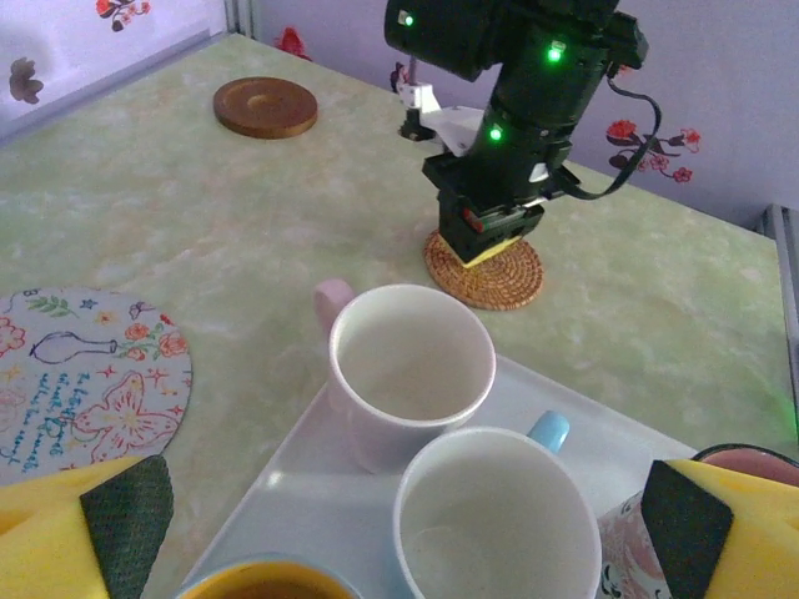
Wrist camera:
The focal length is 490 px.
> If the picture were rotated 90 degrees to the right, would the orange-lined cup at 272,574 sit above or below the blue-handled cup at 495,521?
above
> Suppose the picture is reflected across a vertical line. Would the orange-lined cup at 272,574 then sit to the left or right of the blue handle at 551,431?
right
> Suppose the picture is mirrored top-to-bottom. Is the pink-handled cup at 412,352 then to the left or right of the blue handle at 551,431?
left
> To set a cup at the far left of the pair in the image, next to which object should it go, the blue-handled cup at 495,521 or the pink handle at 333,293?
the pink handle
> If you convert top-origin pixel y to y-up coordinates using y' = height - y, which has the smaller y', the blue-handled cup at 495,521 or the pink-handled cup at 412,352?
the blue-handled cup
